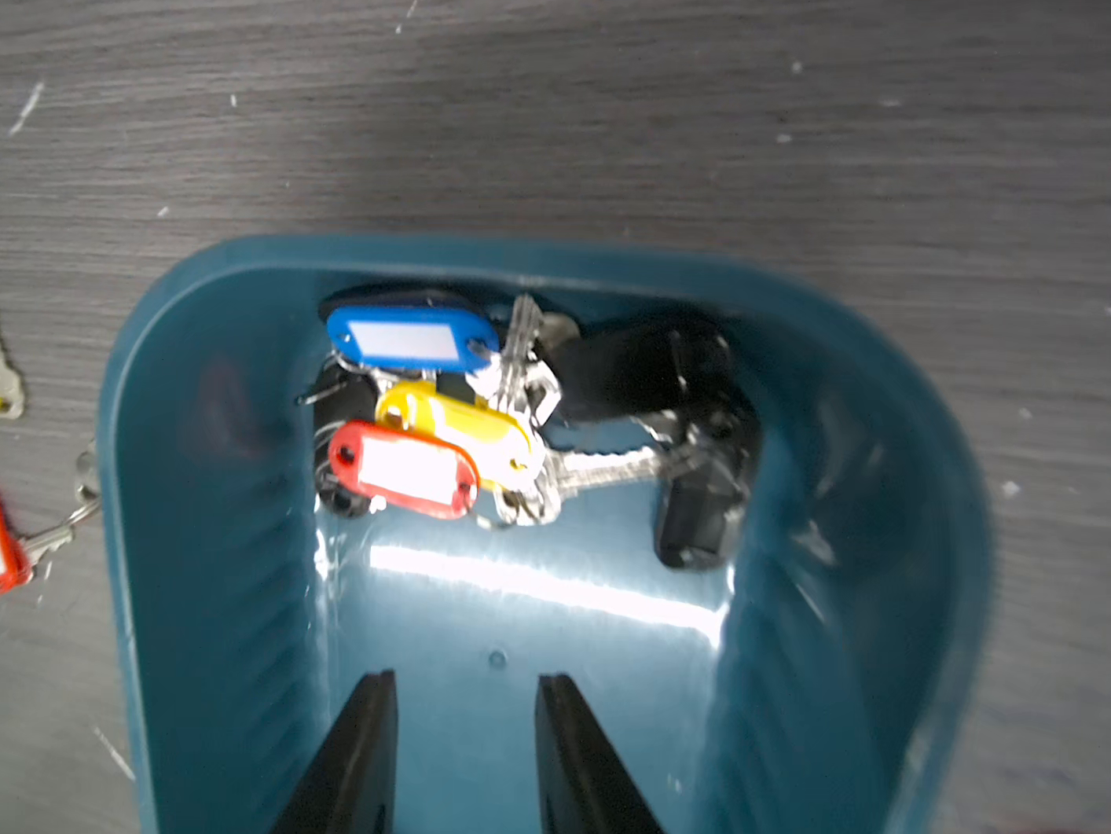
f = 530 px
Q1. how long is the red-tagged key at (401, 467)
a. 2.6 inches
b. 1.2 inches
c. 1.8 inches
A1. c

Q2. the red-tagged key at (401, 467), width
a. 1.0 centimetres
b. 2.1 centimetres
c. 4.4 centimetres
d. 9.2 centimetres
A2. b

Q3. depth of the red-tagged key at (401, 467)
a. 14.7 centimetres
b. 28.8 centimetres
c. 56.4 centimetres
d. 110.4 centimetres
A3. a

